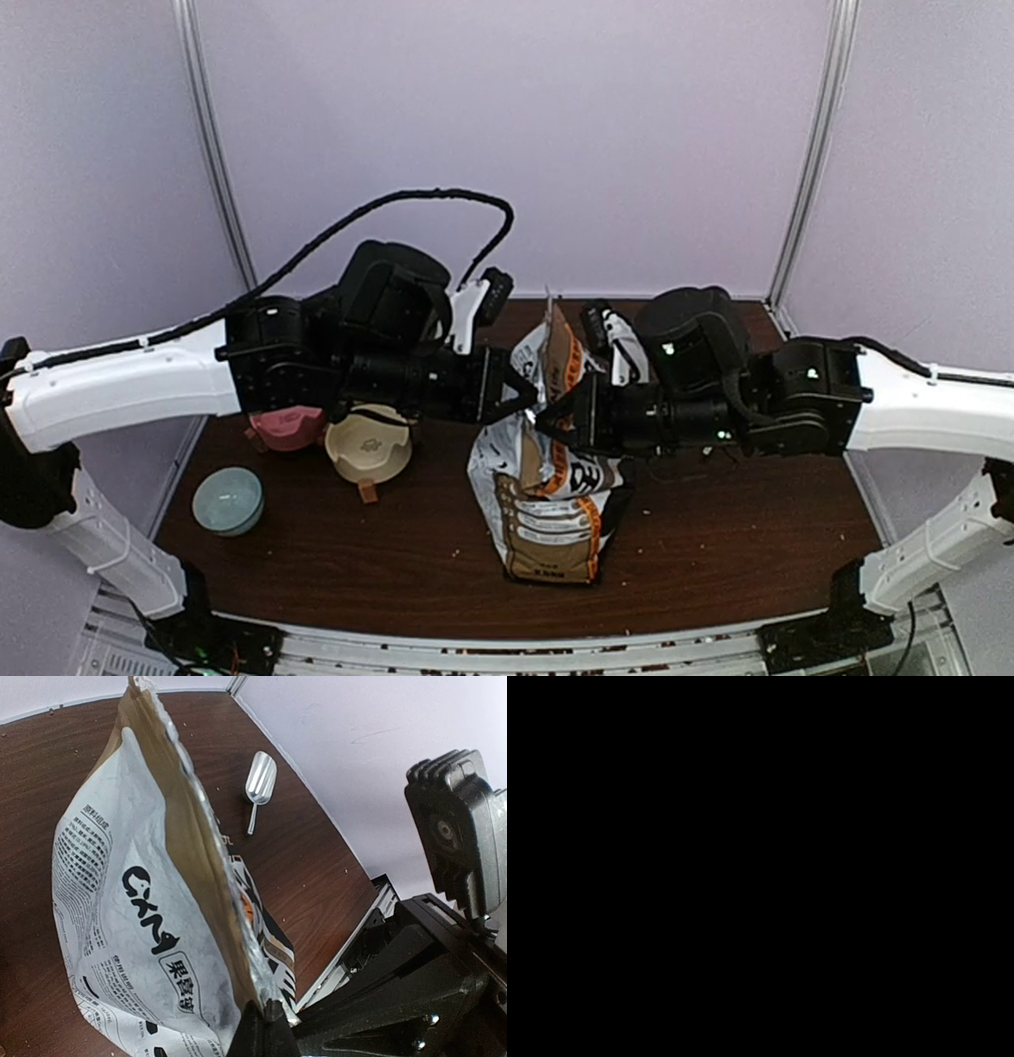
Can you see whether the silver scoop at (x=260, y=779) or point (x=418, y=1038) is farther from the camera?
A. point (x=418, y=1038)
B. the silver scoop at (x=260, y=779)
Answer: B
Point (x=94, y=983) vs point (x=398, y=982), which is nearer the lens?
A. point (x=94, y=983)
B. point (x=398, y=982)
Answer: B
Is point (x=260, y=828) out past 70 cm from the camera?
A. Yes
B. No
Answer: B
